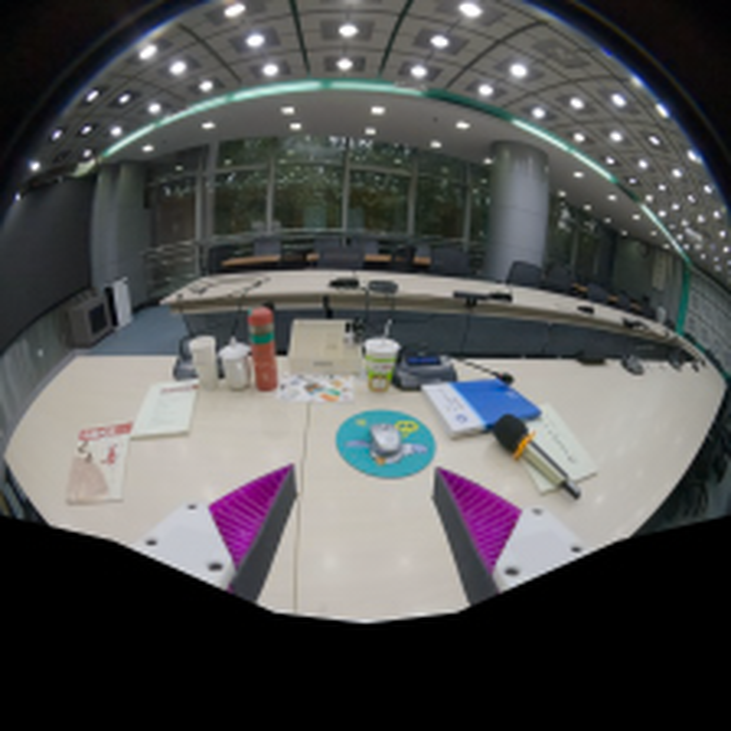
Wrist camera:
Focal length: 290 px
### depth of point (x=269, y=233)
1: 470 cm 2: 296 cm 3: 186 cm
1

### Estimate, in the real 3D scene, the distance from point (x=161, y=190) to point (x=481, y=217).
1: 977 cm 2: 668 cm
2

### Is point (x=292, y=562) at a shallower depth than point (x=481, y=217)?
1: Yes 2: No
1

### What depth would a depth sensor at the camera report for point (x=507, y=422)?
1: 58 cm 2: 40 cm 3: 28 cm 4: 84 cm
1

### Which one is more in the foreground, point (x=350, y=416) or point (x=194, y=236)?
1: point (x=350, y=416) 2: point (x=194, y=236)
1

### the depth at point (x=161, y=190)?
1: 359 cm 2: 143 cm 3: 226 cm 4: 90 cm
1

